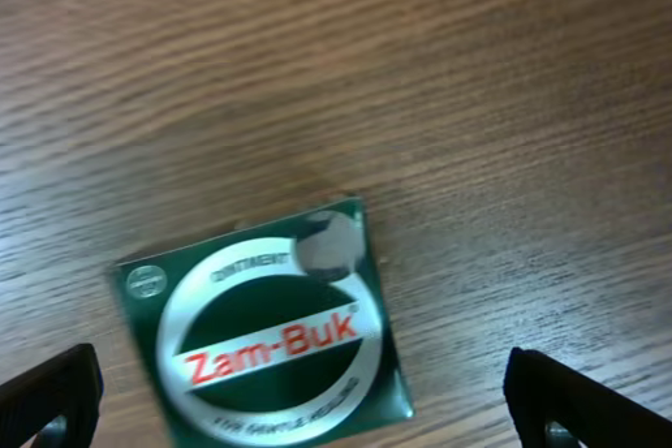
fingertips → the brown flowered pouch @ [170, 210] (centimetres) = not in view
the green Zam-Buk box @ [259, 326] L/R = left
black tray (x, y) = not visible
